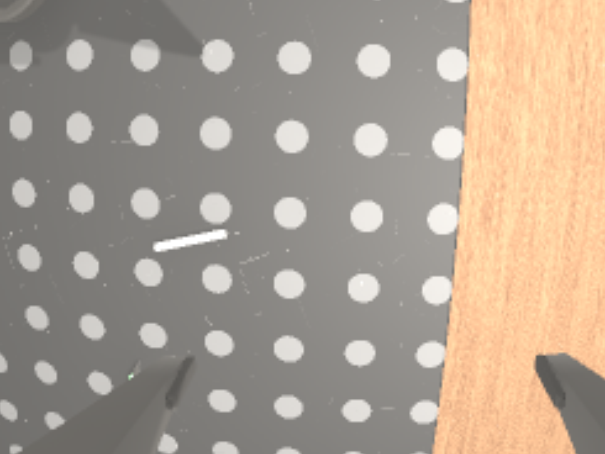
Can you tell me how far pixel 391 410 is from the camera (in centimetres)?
47.5

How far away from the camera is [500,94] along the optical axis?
1.167 m

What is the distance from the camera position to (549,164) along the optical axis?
1197 mm

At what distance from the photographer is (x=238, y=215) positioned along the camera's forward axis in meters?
0.440

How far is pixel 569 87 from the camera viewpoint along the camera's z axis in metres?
1.145

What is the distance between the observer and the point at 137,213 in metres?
0.449

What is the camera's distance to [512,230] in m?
1.247

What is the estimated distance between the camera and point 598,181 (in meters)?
1.195
